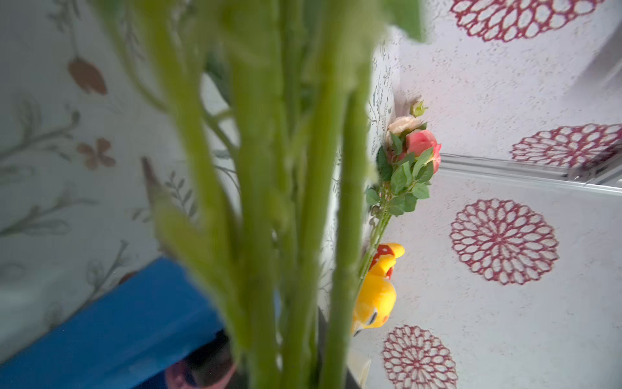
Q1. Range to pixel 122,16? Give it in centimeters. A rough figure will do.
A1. It's 8 cm away.

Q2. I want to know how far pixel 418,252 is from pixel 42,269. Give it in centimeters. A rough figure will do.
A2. Straight line: 73 cm.

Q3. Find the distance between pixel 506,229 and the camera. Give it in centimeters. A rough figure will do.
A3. Roughly 56 cm from the viewpoint.

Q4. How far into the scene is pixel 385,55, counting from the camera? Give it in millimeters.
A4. The camera is 349 mm from pixel 385,55.

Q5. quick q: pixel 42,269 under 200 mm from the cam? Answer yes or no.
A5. Yes

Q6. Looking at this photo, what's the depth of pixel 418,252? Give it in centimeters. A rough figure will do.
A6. 64 cm.

